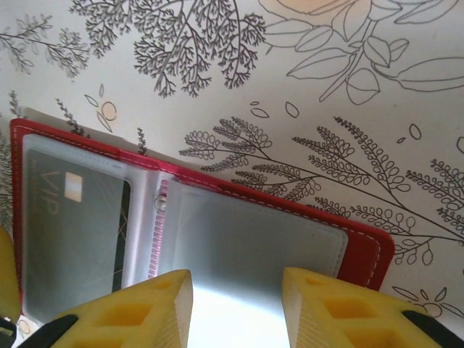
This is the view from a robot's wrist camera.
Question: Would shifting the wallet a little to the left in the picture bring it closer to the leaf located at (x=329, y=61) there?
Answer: No.

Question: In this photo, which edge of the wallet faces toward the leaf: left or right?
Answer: Right.

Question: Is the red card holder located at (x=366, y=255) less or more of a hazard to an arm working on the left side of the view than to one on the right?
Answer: Less.

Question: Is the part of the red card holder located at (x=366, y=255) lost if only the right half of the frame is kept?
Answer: No.

